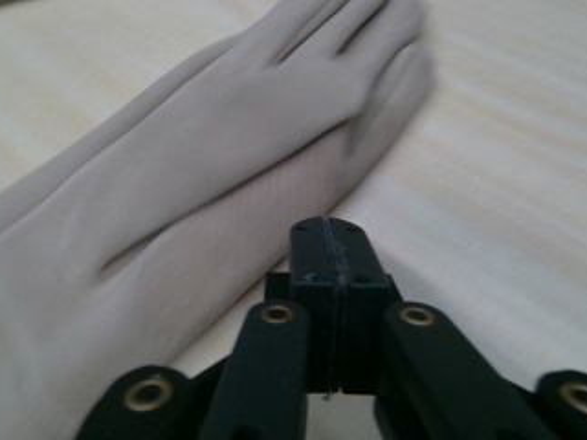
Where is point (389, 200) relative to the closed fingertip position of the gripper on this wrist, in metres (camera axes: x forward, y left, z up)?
(0.022, -0.026, 0.013)

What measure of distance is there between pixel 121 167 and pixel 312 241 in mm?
65

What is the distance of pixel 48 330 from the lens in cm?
9.6

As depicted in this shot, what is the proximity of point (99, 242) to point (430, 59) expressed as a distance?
0.14 m

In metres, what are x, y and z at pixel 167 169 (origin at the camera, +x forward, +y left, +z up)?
(0.110, 0.035, 0.014)

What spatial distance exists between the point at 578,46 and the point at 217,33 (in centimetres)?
14.5

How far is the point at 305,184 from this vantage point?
0.11 metres

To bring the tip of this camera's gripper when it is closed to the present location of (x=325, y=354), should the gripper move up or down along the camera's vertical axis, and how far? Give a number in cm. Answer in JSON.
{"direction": "down", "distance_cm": 1.9}

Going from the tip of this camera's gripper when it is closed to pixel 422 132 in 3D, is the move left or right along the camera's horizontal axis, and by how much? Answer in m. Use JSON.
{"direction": "right", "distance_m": 0.041}

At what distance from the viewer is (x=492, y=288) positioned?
4.76 inches

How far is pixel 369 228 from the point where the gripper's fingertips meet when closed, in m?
0.03

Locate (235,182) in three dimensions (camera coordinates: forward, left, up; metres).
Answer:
(0.104, 0.015, 0.010)

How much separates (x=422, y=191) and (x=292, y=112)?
0.05 meters

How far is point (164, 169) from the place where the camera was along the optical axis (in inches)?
4.30

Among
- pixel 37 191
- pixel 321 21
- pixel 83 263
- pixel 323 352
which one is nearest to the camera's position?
pixel 323 352

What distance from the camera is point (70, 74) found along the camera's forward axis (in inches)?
6.55

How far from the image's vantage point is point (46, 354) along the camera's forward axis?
9.4cm

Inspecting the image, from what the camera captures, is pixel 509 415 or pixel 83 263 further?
pixel 83 263

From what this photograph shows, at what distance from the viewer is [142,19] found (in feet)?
0.58

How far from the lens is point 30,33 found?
0.587 feet

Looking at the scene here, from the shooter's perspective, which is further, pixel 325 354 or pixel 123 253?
pixel 123 253

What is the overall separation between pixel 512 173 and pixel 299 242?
90 millimetres

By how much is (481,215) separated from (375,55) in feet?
0.22

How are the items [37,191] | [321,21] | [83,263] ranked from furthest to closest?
[321,21]
[37,191]
[83,263]

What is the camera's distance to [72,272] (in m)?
0.10

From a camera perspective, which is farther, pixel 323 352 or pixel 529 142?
pixel 529 142

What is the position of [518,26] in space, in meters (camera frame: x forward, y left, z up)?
(0.163, -0.091, 0.079)
